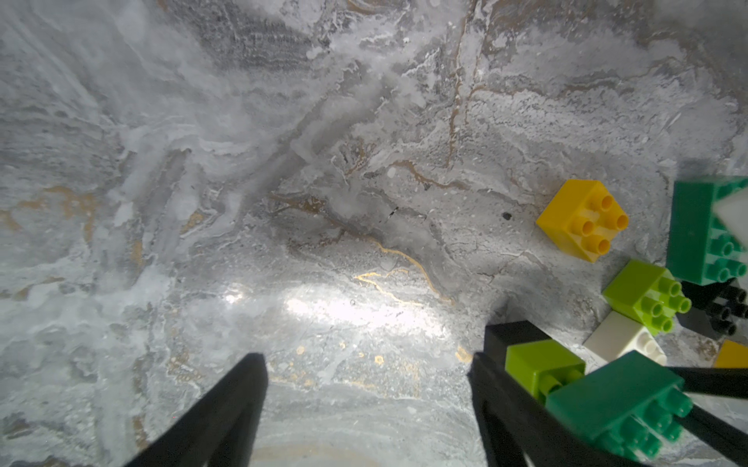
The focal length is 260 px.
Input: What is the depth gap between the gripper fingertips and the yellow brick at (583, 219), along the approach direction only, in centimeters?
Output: 6.3 centimeters
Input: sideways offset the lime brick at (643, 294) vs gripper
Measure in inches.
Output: right: 6.7 inches
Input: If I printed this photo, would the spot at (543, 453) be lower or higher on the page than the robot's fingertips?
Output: lower
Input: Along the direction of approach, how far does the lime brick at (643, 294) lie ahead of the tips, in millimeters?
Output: 64 millimeters
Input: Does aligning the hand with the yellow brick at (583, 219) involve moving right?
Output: yes
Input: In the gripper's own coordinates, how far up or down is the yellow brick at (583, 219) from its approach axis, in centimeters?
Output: up: 2.6 centimeters
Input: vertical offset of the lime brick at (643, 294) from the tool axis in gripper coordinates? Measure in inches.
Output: down: 0.9 inches
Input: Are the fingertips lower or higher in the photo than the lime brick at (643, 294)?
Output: lower
